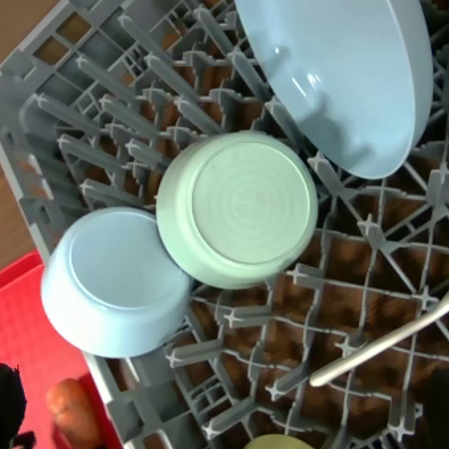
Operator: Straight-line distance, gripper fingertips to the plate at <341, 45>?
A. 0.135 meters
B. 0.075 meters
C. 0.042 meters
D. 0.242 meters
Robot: D
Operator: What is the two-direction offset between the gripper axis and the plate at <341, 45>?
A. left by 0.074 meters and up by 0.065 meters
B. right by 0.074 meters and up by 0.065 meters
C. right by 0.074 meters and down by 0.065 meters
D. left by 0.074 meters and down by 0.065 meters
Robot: B
